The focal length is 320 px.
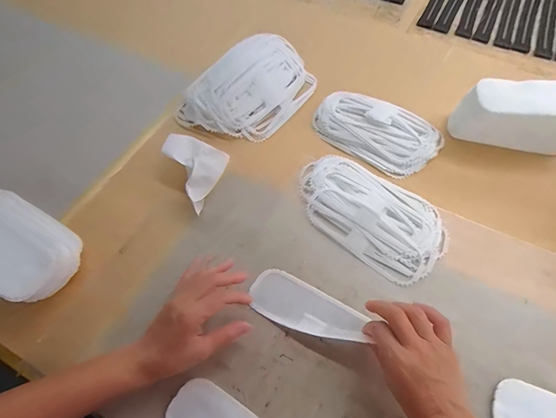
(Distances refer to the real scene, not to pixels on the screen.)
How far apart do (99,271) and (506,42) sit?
899 mm

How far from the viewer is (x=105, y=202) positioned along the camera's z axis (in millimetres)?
499

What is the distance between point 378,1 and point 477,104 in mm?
433

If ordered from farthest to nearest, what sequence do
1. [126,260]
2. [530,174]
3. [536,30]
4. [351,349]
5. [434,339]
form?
[536,30]
[530,174]
[126,260]
[351,349]
[434,339]

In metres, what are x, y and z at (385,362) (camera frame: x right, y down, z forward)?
(0.112, 0.160, 0.329)

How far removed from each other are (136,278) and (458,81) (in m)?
0.70

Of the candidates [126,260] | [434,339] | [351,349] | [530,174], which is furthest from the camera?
[530,174]

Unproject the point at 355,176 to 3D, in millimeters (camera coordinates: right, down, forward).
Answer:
(127, -53, 517)

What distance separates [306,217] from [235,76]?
11.09 inches

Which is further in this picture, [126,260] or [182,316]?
[126,260]

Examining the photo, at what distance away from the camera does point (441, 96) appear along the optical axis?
2.125 ft

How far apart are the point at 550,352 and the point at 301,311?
319mm

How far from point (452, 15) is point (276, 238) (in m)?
0.68

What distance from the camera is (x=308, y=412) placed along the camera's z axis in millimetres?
370

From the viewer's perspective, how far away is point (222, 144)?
566mm

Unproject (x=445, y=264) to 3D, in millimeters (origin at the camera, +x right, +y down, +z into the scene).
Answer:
(242, 79, 456)

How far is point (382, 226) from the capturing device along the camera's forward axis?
0.47 meters

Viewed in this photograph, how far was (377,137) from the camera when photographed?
1.782 feet

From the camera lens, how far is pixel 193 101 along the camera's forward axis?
0.57 metres

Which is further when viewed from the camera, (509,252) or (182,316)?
(509,252)

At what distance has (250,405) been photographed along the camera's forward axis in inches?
14.57

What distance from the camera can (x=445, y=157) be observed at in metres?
0.54

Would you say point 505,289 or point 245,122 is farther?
point 245,122
